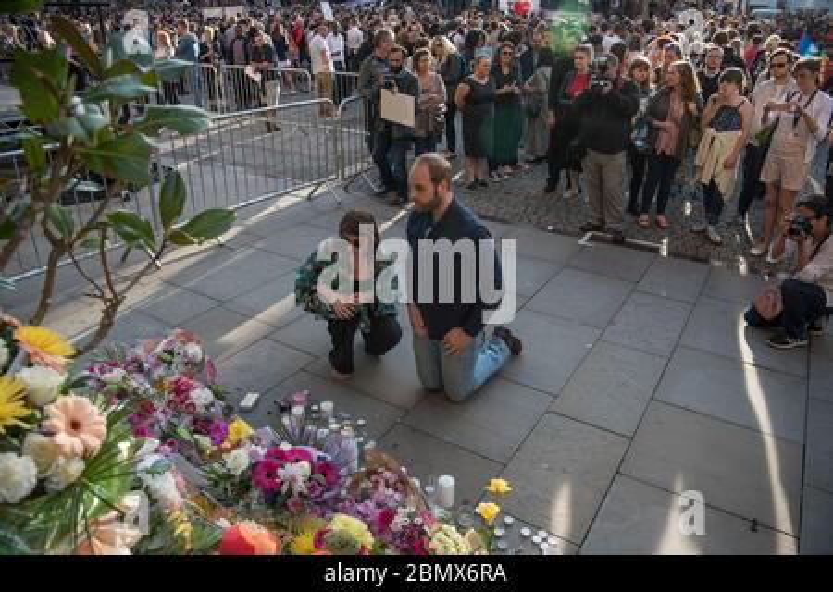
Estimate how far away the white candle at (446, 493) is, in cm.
332.2
